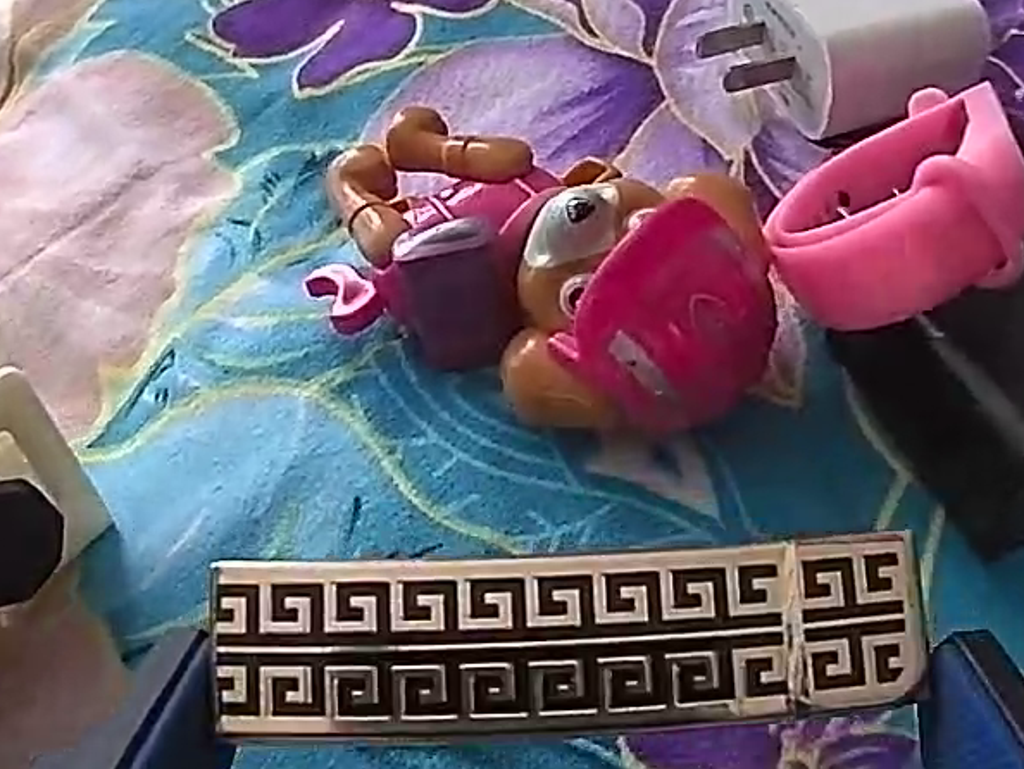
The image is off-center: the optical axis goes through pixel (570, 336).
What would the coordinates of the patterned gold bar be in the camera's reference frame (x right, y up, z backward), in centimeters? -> (0.7, -2.9, -11.0)
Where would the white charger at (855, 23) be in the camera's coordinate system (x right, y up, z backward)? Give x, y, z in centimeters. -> (5.7, 6.9, -19.9)
